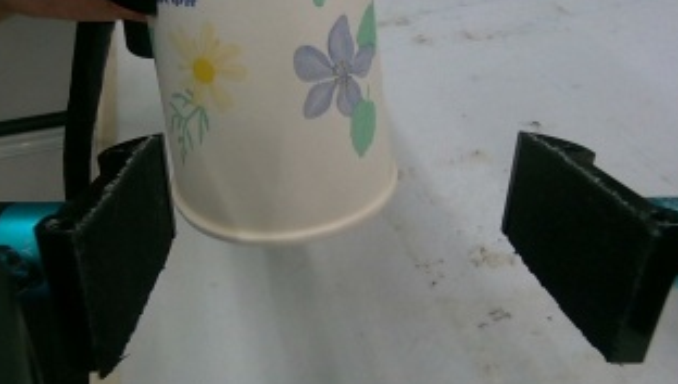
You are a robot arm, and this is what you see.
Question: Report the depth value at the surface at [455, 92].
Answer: roughly 0.334 m

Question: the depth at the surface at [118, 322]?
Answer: roughly 0.078 m

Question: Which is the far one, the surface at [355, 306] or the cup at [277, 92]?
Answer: the surface at [355, 306]

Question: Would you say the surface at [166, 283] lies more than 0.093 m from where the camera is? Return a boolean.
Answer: true

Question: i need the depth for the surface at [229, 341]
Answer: roughly 0.202 m

